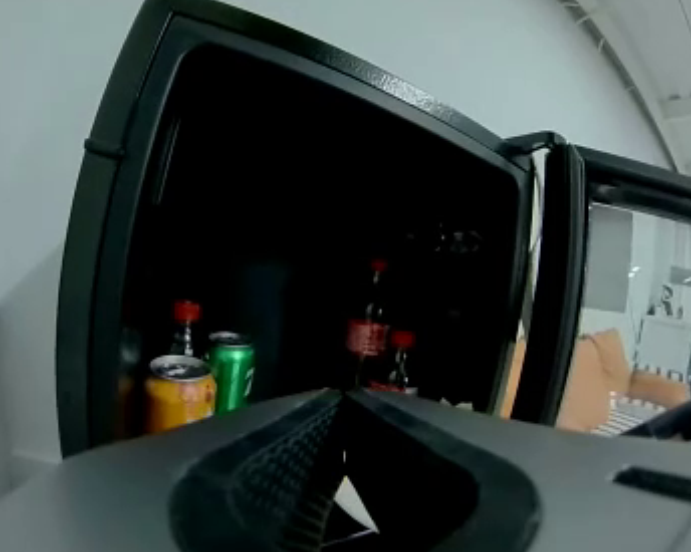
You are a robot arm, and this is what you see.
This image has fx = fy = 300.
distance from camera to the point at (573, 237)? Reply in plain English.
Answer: The z-distance from the camera to the point at (573, 237) is 235 mm.
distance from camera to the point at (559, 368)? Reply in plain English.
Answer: The point at (559, 368) is at a depth of 237 mm.
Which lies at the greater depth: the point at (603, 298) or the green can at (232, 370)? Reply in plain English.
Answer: Depth comparison of the point at (603, 298) and the green can at (232, 370): the farther is the green can at (232, 370).
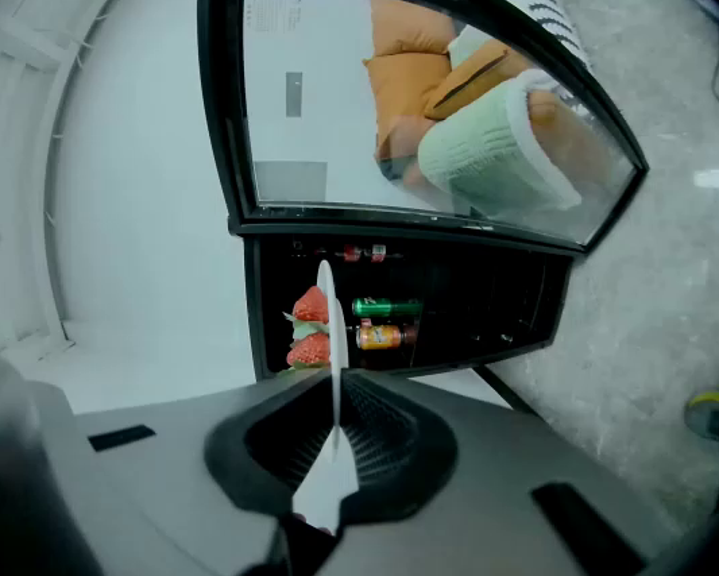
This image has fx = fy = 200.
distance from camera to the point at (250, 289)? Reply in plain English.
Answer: The z-distance from the camera to the point at (250, 289) is 344 mm.
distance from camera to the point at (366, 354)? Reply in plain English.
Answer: The point at (366, 354) is at a depth of 577 mm.
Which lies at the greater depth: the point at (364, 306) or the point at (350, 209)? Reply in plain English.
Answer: Depth comparison of the point at (364, 306) and the point at (350, 209): the farther is the point at (364, 306).
